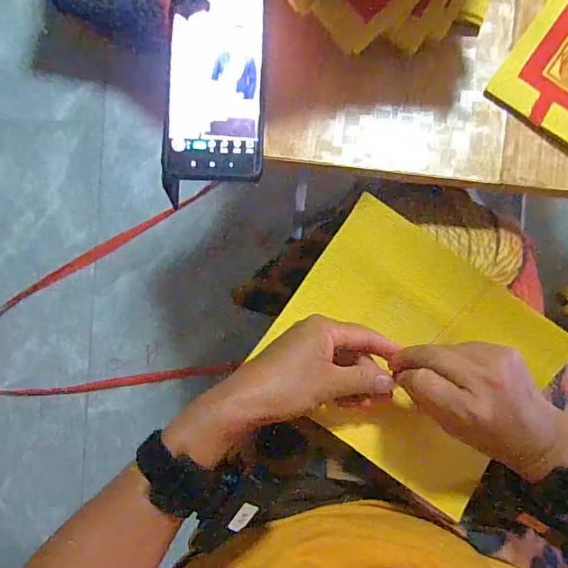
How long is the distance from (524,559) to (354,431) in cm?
18.4

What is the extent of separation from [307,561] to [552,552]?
23.3 centimetres

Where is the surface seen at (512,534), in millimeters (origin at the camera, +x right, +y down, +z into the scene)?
(192, 210, 360)

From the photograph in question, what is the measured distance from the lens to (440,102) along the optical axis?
0.411 metres

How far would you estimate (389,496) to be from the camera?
39.7cm

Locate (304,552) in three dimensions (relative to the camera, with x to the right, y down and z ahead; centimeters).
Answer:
(1.7, 20.3, 34.0)

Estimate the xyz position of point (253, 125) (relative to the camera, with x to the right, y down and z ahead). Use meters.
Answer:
(-0.019, -0.121, 0.405)

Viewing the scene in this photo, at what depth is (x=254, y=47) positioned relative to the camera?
0.412m

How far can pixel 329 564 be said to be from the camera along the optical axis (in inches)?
12.71

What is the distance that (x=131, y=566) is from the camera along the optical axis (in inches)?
12.09

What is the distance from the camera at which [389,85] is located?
0.414 metres

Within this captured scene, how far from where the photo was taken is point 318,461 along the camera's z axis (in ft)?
1.309

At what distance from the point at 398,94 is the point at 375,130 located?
33 mm

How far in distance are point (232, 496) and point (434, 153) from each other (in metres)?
0.329

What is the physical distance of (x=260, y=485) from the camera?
378 mm

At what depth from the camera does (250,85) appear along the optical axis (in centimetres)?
41.1
